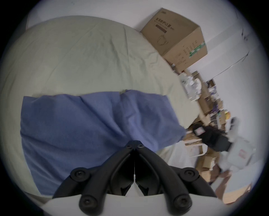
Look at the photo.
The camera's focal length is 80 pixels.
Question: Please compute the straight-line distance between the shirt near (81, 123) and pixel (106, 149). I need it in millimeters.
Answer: 63 mm

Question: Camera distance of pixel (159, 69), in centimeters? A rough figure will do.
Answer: 42 cm

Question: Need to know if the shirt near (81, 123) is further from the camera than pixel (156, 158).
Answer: yes

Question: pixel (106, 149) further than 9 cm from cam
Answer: yes

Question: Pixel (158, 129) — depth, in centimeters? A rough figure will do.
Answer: 18 cm

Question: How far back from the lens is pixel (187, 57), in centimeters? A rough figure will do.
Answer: 64 cm

